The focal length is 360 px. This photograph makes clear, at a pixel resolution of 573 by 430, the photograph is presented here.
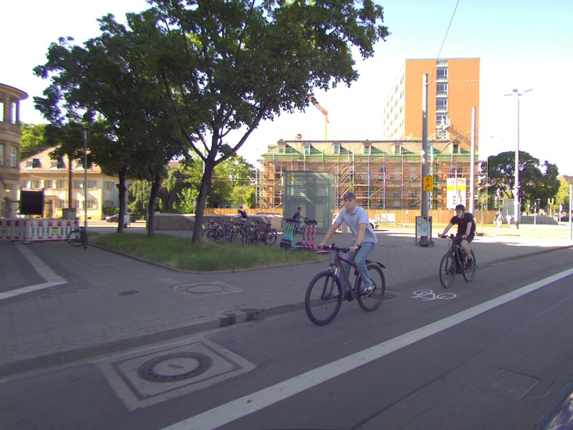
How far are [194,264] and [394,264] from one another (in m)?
5.45

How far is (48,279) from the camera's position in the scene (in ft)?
23.0

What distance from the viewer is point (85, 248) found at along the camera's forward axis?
14.6 m

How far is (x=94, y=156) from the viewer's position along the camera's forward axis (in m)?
23.0

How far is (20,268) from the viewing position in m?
8.85

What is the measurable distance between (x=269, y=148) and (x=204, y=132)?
164 feet

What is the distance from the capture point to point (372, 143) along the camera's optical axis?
62429mm

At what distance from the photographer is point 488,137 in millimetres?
24703

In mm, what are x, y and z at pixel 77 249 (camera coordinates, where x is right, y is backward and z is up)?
(-7894, -13897, -1269)

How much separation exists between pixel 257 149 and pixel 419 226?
47837 mm

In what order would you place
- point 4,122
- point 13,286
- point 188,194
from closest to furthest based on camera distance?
point 13,286
point 4,122
point 188,194

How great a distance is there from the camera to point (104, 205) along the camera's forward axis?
60.6 meters

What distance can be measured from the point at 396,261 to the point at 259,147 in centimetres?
5191

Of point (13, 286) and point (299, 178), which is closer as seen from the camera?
point (13, 286)

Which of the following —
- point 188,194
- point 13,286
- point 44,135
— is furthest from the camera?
point 188,194

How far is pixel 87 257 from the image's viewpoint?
11082mm

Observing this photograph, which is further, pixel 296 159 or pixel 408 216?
pixel 296 159

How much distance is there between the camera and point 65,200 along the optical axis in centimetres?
6016

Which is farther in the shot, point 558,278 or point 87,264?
point 87,264

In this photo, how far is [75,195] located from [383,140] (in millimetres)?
53106

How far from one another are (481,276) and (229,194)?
209ft

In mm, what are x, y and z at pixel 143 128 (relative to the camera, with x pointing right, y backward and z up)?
(-5854, -14839, 3437)

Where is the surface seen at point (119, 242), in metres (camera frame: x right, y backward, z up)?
(-6.94, -15.19, -1.08)
